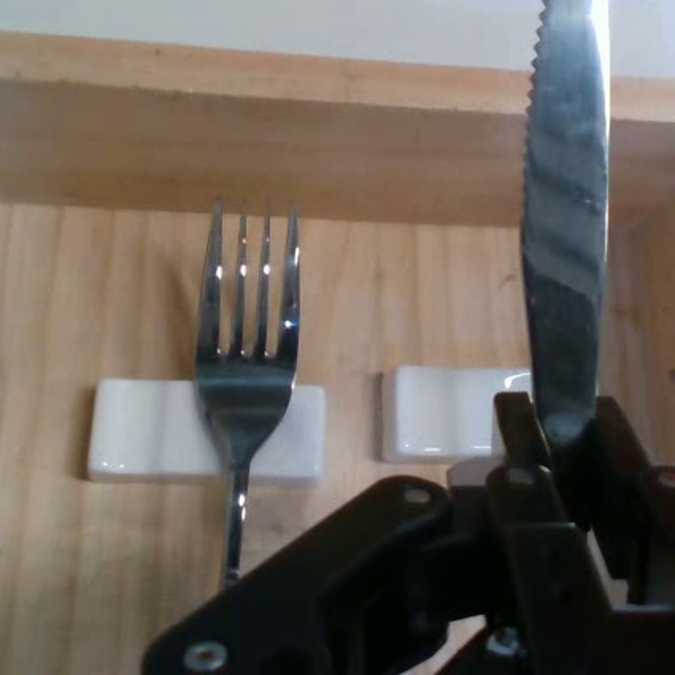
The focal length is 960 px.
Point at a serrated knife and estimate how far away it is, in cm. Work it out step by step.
Position in the image: (570, 216)
Edge pixels: (523, 193), (608, 195)
Span in pixels = sqrt((608 - 523)**2 + (195 - 193)**2) = 85 px
Actual span ~ 1.4 cm
Distance from the camera = focal length * actual span / span in pixels = 960 * 1.4 / 85 = 15.8 cm
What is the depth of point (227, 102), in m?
0.289
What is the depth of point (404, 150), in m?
0.319
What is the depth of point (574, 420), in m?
0.170
